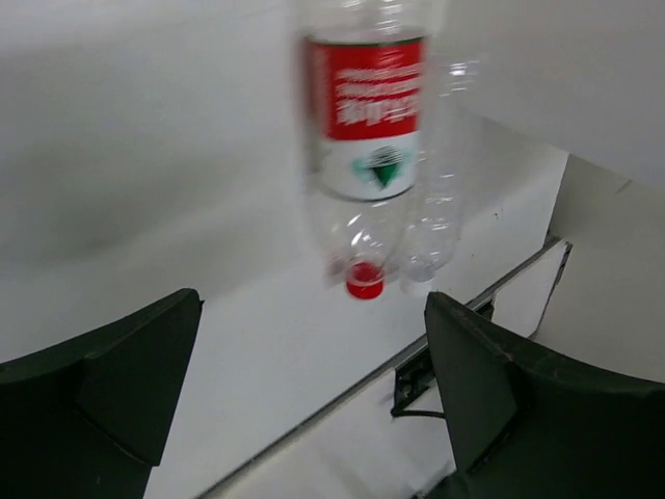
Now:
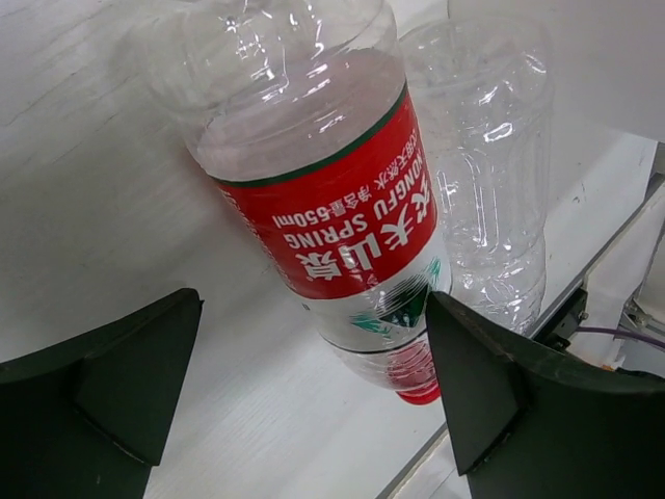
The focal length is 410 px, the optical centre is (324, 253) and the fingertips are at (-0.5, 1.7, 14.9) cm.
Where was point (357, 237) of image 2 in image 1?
[377, 99]
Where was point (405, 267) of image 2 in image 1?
[391, 137]
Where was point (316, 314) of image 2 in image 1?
[328, 157]
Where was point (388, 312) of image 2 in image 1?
[371, 165]
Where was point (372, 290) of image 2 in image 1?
[369, 141]
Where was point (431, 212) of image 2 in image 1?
[415, 119]
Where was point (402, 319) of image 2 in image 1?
[377, 177]
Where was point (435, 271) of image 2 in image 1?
[405, 159]
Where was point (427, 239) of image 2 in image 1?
[408, 132]
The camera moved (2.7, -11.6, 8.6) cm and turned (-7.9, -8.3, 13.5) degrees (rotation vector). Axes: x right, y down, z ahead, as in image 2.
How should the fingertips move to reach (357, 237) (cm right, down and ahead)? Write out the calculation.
In image 1: (377, 99)
Lens distortion: small
Corrected for the turn = (377, 99) rotated by (7.9, 8.3, -13.5) degrees = (396, 10)
Parallax in y = 10 - 237 = -227 px
Pixels from centre = 10 - 253 = -243 px
Depth = (focal length * move down - pixels from centre * move ahead) / parallax = (410 * (-11.6) - (-243) * 8.6) / (-227) = (-4756 - (-2089.8)) / (-227) = -2666.2 / (-227) = 11.7 cm
Right of the camera = (x - centre x) * depth / focal length = (357 - 324) * 11.7 / 410 = 0.9 cm
Down from the camera = (y - centre y) * depth / focal length = (237 - 253) * 11.7 / 410 = -0.5 cm
Offset = (right, down, depth) - fingertips = (0.9, -0.5, 11.7) - (-0.5, 1.7, 14.9) = (1.4, -2.2, -3.2) cm
Would the fingertips close on that exact spot? no
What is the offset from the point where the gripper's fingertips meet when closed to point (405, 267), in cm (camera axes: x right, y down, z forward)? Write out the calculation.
In image 1: (391, 137)
Lens distortion: small
Corrected for the turn = (391, 137) rotated by (7.9, 8.3, -13.5) degrees = (420, 48)
Parallax in y = 48 - 267 = -219 px
Pixels from centre = 48 - 253 = -205 px
Depth = (focal length * move down - pixels from centre * move ahead) / parallax = (410 * (-11.6) - (-205) * 8.6) / (-219) = (-4756 - (-1763)) / (-219) = -2993 / (-219) = 13.7 cm
Right of the camera = (x - centre x) * depth / focal length = (405 - 324) * 13.7 / 410 = 2.7 cm
Down from the camera = (y - centre y) * depth / focal length = (267 - 253) * 13.7 / 410 = 0.5 cm
Offset = (right, down, depth) - fingertips = (2.7, 0.5, 13.7) - (-0.5, 1.7, 14.9) = (3.2, -1.2, -1.2) cm
Would the fingertips close on that exact spot? maybe
